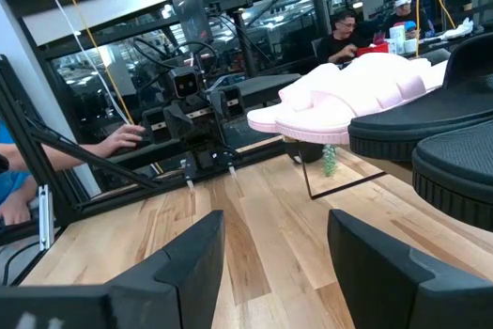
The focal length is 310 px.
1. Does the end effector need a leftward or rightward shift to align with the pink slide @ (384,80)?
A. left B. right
B
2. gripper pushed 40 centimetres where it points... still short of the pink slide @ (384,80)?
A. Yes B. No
B
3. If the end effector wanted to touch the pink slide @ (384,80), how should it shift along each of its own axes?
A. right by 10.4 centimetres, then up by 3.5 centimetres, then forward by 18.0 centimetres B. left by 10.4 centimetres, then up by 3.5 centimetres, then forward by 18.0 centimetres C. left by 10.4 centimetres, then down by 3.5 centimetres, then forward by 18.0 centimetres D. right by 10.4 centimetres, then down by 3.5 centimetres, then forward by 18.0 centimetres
A
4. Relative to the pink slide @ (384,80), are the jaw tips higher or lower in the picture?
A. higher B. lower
B
